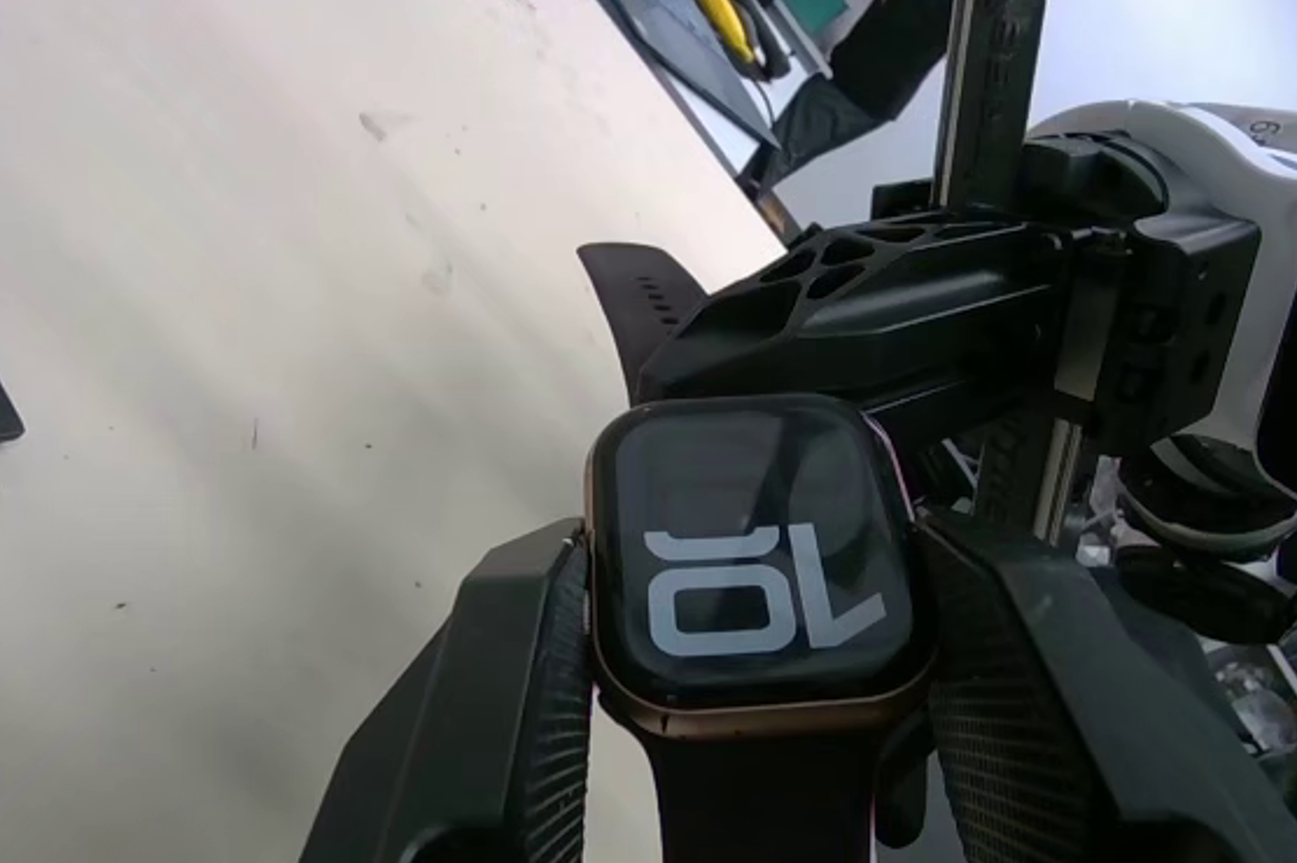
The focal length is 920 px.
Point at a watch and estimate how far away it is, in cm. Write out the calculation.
Position in the image: (761, 619)
Edge pixels: (614, 716), (923, 697)
Apparent size = √((923 − 614)² + (716 − 697)²) = 310 px
Actual size ≈ 2.9 cm
Depth = focal length × actual size ÷ apparent size = 920 × 2.9 ÷ 310 = 8.6 cm
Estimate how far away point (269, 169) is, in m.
0.230
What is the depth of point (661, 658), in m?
0.086
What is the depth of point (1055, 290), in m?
0.136
